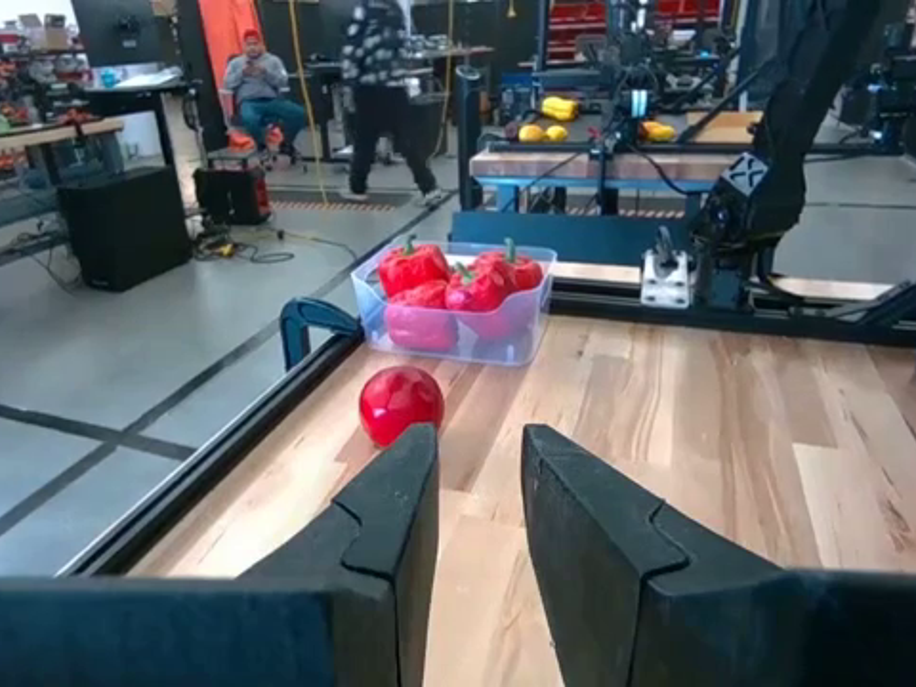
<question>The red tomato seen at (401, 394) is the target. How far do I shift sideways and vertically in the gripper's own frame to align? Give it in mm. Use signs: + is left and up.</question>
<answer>[33, -139]</answer>
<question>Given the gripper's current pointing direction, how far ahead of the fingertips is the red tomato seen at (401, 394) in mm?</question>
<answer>337</answer>
